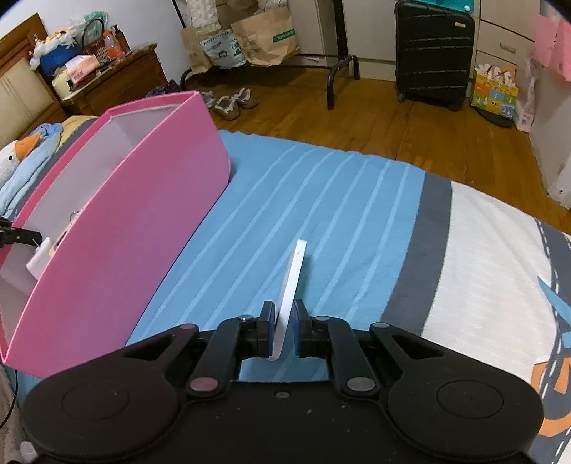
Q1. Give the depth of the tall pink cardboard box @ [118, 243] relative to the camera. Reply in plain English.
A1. Roughly 7.2 inches from the viewpoint.

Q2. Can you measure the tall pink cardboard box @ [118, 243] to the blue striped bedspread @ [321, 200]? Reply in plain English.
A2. 7.4 inches or so.

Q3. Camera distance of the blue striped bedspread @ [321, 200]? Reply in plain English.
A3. Depth: 10.0 inches.

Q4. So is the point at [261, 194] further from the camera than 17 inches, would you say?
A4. No.

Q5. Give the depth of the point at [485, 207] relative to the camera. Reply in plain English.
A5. The point at [485, 207] sits about 8.4 inches away.

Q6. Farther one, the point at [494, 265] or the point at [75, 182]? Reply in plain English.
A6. That would be the point at [75, 182].

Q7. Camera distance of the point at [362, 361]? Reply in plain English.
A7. Estimated at 2.6 inches.

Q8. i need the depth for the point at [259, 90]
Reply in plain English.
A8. I'd estimate 52.7 inches.

